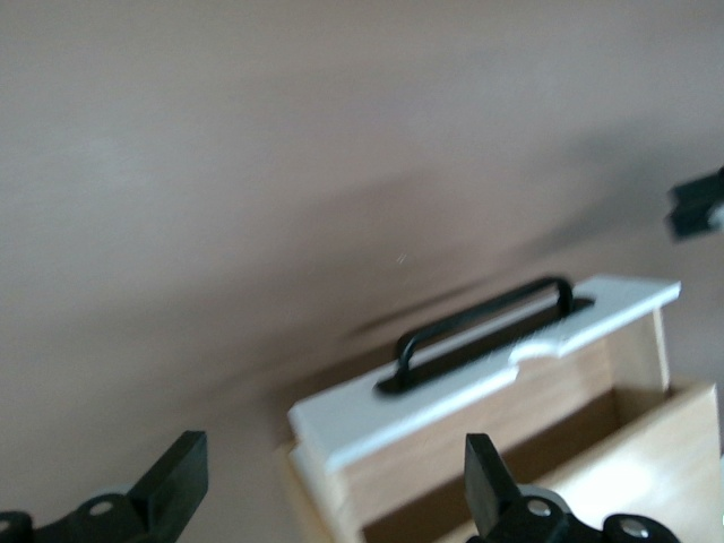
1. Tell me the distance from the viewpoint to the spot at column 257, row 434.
~424mm
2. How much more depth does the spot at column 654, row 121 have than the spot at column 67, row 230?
~268mm
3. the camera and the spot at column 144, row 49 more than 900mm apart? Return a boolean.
False
